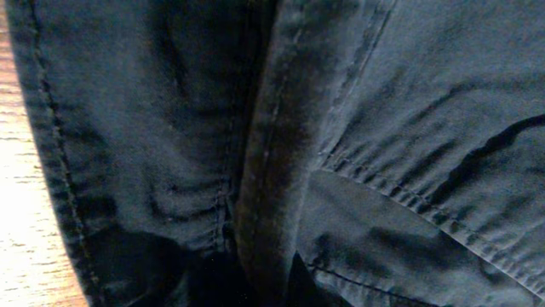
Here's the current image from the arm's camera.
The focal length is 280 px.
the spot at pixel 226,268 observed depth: 7.3 centimetres
